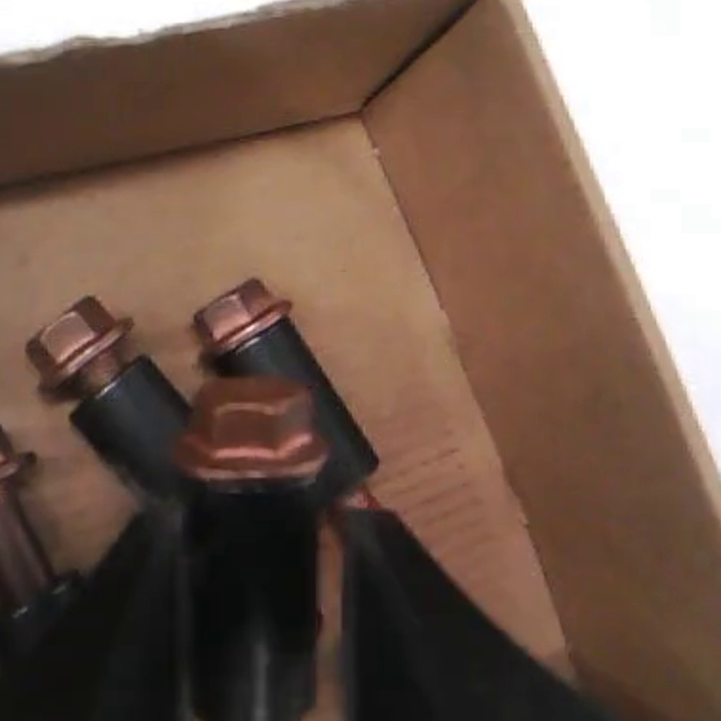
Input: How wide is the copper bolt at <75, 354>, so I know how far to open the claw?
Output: Roughly 1.9 centimetres.
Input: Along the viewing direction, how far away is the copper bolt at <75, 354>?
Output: Roughly 17.0 centimetres.
